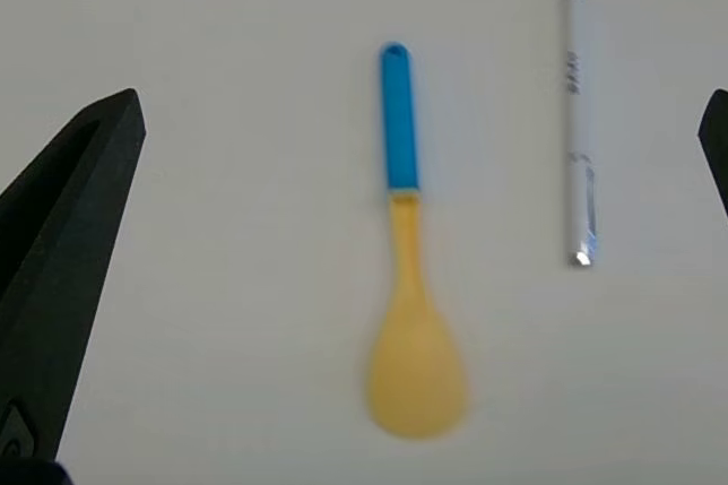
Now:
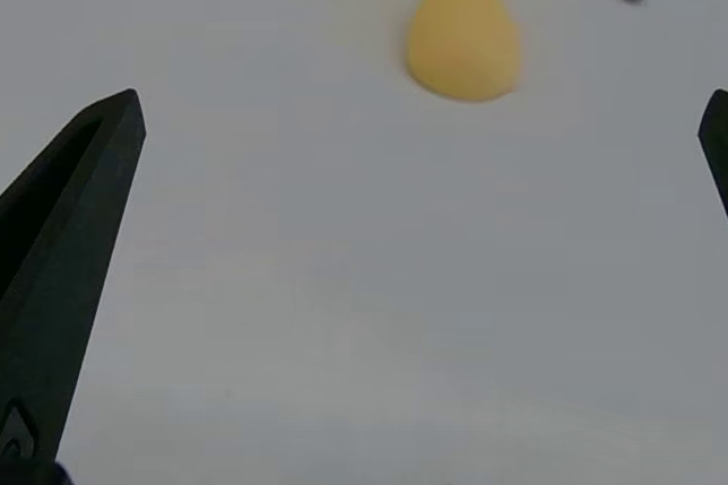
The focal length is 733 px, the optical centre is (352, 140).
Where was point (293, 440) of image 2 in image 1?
out of view
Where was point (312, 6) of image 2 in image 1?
[298, 346]
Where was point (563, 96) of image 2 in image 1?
[519, 404]
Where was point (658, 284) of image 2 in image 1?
out of view
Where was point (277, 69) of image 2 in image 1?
[280, 429]
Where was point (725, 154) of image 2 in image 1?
on the gripper
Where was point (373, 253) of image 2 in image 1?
out of view
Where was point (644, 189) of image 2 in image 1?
out of view
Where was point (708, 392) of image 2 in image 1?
out of view
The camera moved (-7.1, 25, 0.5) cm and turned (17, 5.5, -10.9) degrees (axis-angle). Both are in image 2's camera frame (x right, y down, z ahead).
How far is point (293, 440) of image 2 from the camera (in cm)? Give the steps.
Match in image 1: out of view, so can't triangulate
Depth ≈ 20.3 cm
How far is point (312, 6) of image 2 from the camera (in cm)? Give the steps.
Match in image 1: (298, 346)
Lens distortion: small
With the camera's turn undone = (298, 346) rotated by (-17, -5.5, 10.9) degrees = (146, 590)
Shift in y = 590 - 6 = 584 px
Pixels from centre = 590 - 140 = 450 px
Depth = (focal length · move down - pixels from centre · move ahead) / shift = (733 · 25 - 450 · 0.5) / 584 = (18325 - 225) / 584 = 18100 / 584 = 31.0 cm
